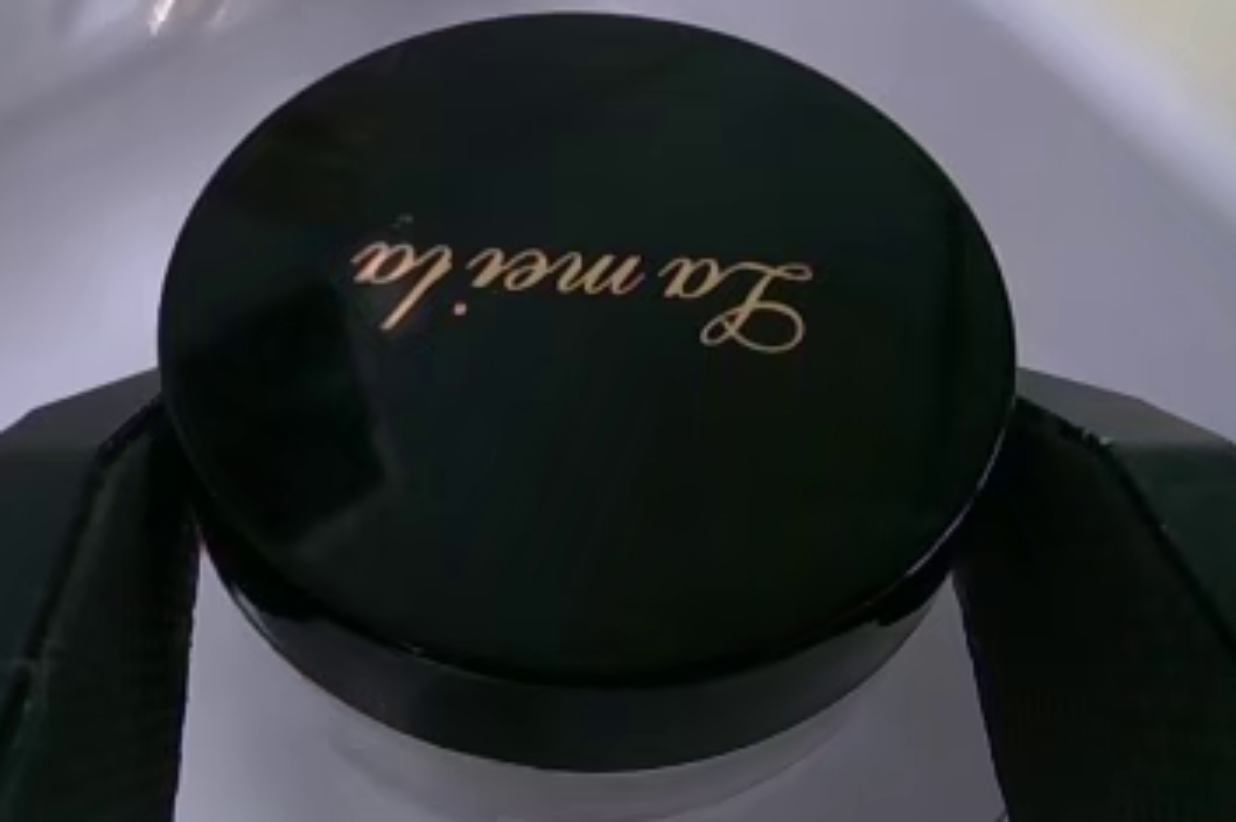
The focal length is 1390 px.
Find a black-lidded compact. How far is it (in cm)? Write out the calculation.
Position in the image: (582, 379)
Edge pixels: (193, 213), (941, 555)
Size in the image = sqrt((941 - 193)^2 + (555 - 213)^2) = 822 px
Real size: about 4.9 cm
Distance = focal length * real size / size in the image = 1390 * 4.9 / 822 = 8.3 cm
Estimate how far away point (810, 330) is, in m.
0.082
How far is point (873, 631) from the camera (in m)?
0.074
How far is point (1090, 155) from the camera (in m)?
0.142
